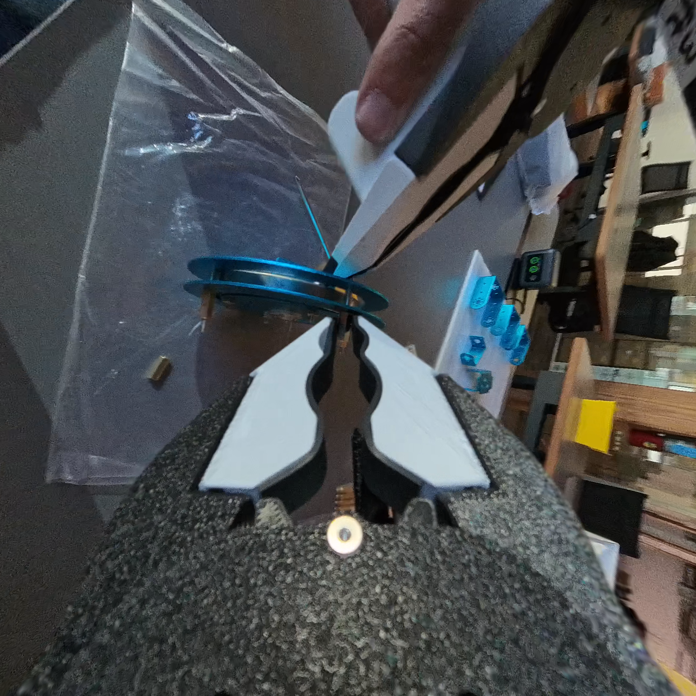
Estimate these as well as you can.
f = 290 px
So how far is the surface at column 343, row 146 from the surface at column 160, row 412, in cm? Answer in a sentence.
The 3D distance between the surface at column 343, row 146 and the surface at column 160, row 412 comes to 19.1 centimeters.
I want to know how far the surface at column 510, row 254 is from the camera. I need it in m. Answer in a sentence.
The camera is separated from the surface at column 510, row 254 by 0.577 meters.
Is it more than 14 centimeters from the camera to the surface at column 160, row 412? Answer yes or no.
yes
